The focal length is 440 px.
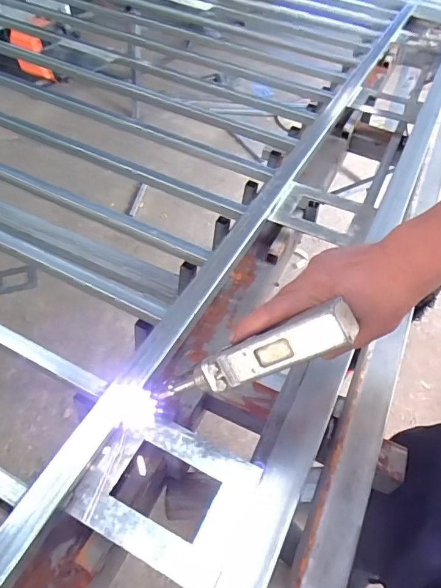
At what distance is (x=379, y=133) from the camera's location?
1019 mm

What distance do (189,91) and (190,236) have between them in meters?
0.970

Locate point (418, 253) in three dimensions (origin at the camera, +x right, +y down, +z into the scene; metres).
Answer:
(0.154, -0.032, 0.339)

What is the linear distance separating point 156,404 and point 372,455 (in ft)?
0.773

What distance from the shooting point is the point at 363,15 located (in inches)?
52.72

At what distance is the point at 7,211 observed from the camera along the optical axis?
82.3 centimetres

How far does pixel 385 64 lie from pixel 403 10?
248mm

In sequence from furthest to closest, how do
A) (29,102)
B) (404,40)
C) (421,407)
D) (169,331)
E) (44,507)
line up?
(421,407)
(404,40)
(29,102)
(169,331)
(44,507)

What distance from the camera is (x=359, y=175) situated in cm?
232.8

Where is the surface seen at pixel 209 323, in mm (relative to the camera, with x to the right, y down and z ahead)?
(-16, 40, 604)

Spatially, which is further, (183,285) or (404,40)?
(404,40)

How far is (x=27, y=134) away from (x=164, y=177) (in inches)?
10.96

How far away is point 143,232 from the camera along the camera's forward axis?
2.067ft

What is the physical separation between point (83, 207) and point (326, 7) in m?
1.156

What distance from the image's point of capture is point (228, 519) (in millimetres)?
400

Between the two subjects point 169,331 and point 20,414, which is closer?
point 169,331

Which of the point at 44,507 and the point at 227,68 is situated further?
the point at 227,68

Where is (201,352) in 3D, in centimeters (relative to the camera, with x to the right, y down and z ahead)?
(-2.4, 7.7, 56.7)

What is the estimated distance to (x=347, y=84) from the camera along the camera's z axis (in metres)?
1.028

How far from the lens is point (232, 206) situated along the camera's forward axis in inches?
26.75

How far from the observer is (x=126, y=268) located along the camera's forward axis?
774 millimetres

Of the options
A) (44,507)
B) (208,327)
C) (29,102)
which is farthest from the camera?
(29,102)

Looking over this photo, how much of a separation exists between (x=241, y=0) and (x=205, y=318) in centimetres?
117.6
